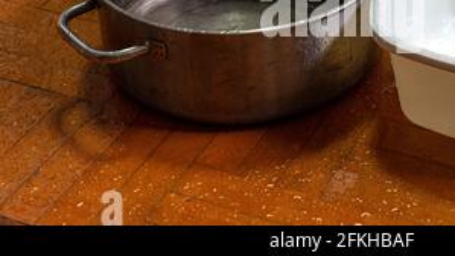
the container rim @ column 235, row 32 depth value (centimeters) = 132.1
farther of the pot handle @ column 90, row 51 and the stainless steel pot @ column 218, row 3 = stainless steel pot
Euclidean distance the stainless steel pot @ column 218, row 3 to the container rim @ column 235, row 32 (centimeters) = 22.1
